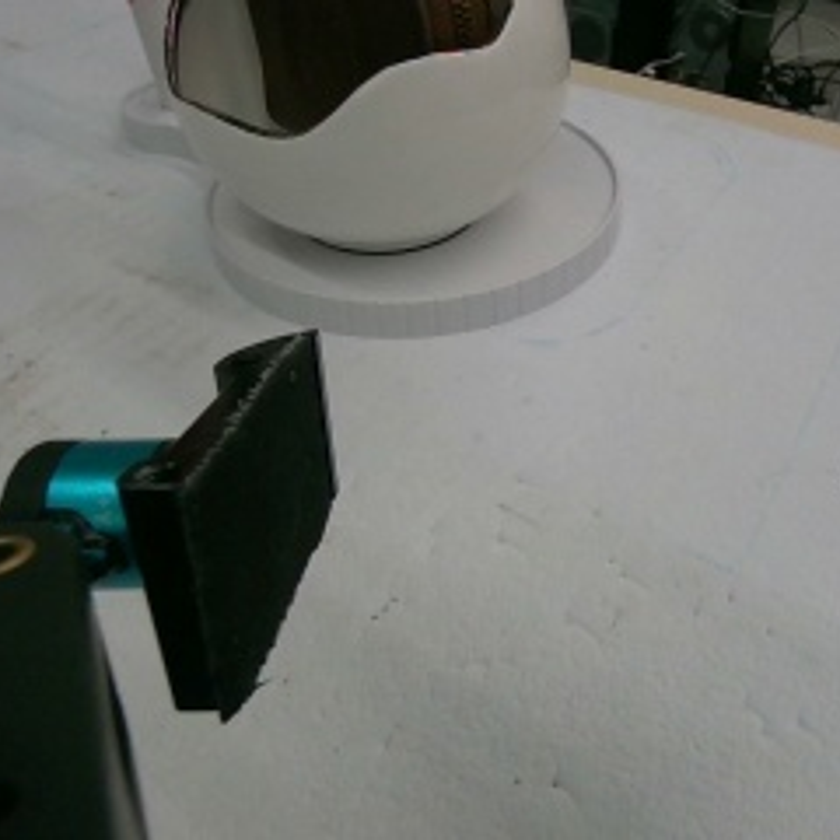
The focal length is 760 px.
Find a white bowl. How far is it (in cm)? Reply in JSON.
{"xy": [414, 159], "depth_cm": 22.6}
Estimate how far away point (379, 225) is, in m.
0.249
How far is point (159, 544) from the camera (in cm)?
7.3
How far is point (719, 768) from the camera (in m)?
0.161
